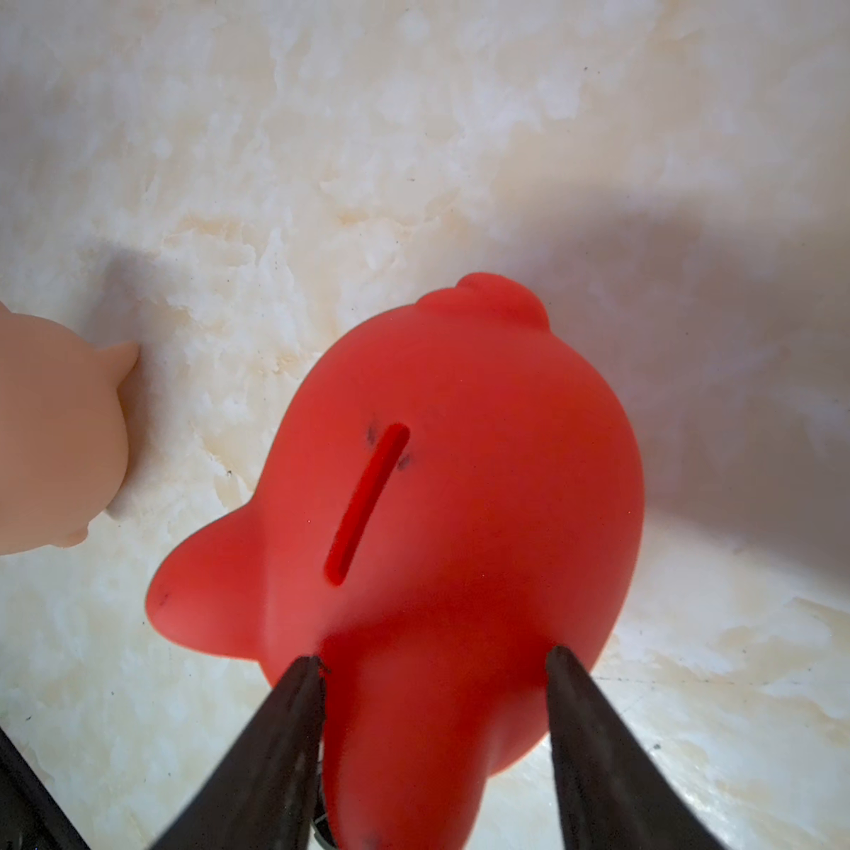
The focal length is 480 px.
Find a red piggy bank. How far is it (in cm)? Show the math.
Location: (428, 547)
Endpoints: (273, 444), (545, 653)
Span in the image = √((545 − 273)² + (653 − 444)²) = 343 px
True span ≈ 7.0 cm
Distance from the camera = focal length × true span / span in the image = 480 × 7.0 / 343 = 9.8 cm
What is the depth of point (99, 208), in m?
0.32
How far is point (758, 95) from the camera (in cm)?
15.7
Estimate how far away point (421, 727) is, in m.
0.09
